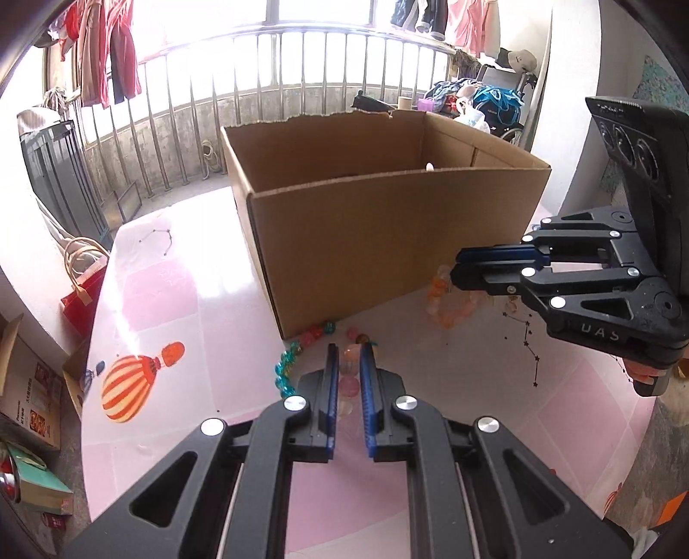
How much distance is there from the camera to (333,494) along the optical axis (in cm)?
12.3

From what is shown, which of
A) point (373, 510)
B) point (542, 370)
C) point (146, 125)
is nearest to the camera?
point (373, 510)

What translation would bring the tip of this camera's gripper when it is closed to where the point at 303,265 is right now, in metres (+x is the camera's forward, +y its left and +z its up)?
(0.009, 0.021, 0.047)

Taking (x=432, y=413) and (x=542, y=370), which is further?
(x=542, y=370)

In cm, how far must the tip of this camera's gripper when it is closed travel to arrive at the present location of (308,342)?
5.9

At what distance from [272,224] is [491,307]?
206 mm

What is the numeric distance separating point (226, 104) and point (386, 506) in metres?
2.11

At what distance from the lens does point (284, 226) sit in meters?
0.12

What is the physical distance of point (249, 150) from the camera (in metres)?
0.26

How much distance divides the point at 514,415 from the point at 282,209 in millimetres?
206

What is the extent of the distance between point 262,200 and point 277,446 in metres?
0.09

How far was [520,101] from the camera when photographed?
94.9cm

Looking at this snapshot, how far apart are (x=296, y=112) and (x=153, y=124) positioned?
108.5 centimetres

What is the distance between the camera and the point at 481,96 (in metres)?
1.00

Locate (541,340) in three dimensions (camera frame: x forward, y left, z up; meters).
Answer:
(0.195, -0.185, -0.049)

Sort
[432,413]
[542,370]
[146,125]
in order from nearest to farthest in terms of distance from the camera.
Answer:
[432,413]
[542,370]
[146,125]

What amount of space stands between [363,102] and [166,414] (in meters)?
1.58

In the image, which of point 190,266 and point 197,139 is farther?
point 197,139

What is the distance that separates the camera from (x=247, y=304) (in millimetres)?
206

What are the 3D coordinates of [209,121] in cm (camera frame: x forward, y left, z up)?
(144.2, 97.0, 120.6)

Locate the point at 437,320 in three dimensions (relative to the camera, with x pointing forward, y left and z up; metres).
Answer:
(0.208, -0.077, -0.026)

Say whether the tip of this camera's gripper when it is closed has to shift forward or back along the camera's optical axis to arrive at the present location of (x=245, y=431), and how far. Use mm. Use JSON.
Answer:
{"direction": "back", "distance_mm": 61}

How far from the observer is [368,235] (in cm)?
14.5

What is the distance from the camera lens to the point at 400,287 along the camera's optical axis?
0.678ft

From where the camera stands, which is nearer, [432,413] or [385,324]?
[432,413]

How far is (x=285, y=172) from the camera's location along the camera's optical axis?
304 millimetres

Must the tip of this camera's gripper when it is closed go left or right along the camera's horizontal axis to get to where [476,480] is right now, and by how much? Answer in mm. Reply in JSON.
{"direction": "right", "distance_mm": 37}
